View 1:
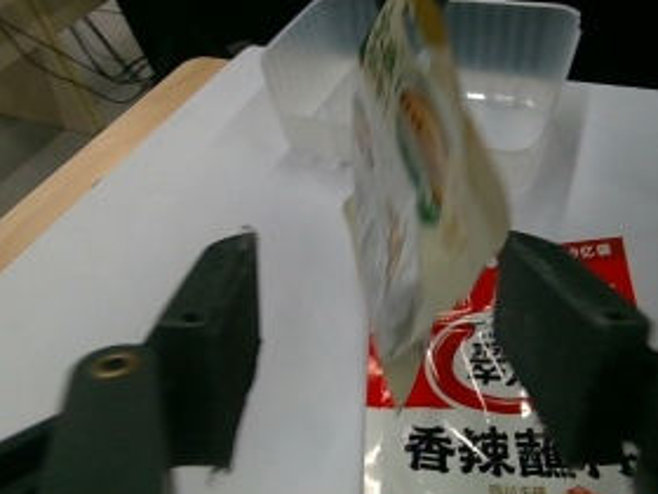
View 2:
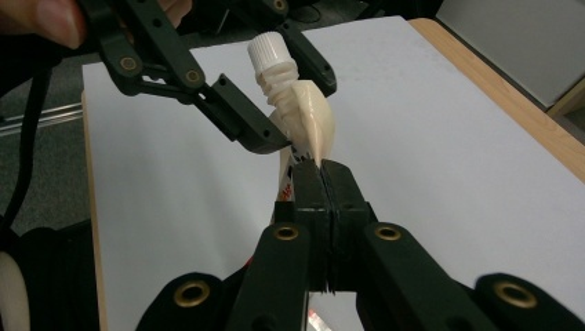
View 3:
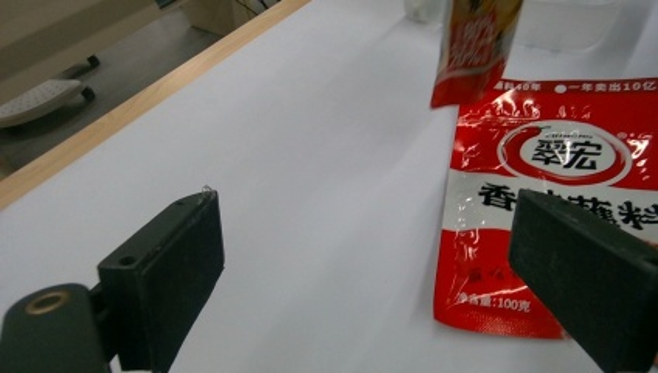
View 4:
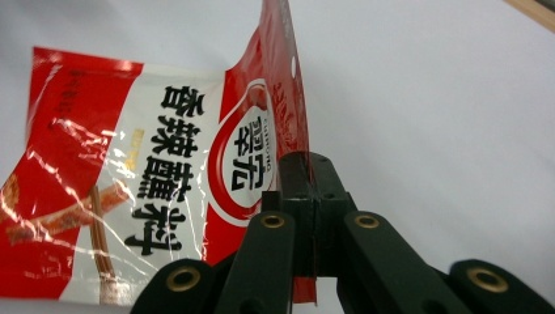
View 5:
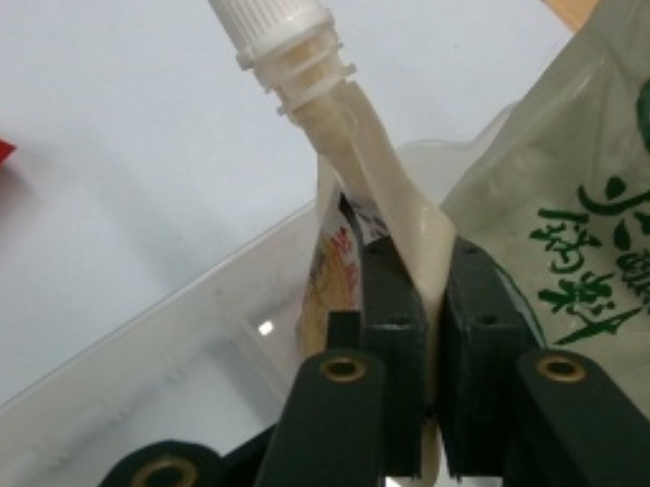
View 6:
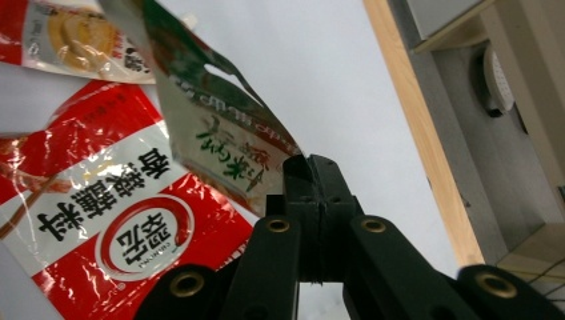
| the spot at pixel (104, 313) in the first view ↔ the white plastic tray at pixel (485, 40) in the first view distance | 15.5 inches |
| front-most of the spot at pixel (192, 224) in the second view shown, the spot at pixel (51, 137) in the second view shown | the spot at pixel (192, 224) in the second view shown |
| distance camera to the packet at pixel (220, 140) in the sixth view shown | 4.5 inches |
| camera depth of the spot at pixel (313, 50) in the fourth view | 9.3 inches |
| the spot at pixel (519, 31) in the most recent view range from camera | 44.0 inches |
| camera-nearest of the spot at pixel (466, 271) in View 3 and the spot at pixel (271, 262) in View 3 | the spot at pixel (466, 271) in View 3 |
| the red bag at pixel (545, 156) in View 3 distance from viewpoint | 10.0 inches |
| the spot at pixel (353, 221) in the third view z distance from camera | 10.0 inches |
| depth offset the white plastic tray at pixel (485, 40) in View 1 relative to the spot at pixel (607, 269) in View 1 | 5.7 inches |
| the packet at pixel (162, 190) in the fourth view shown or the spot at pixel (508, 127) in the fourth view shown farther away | the spot at pixel (508, 127) in the fourth view shown |
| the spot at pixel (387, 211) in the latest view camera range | 15.5 inches |
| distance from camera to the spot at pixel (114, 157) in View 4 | 6.4 inches |
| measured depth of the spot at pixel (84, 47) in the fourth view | 8.2 inches |
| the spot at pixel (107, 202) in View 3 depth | 12.1 inches |
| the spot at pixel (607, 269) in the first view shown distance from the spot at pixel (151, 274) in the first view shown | 12.5 inches |
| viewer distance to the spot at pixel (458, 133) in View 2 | 14.7 inches |
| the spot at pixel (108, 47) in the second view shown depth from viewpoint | 4.3 inches |
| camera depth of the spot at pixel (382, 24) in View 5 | 11.9 inches |
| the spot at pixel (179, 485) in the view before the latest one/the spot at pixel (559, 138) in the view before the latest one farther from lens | the spot at pixel (559, 138) in the view before the latest one |
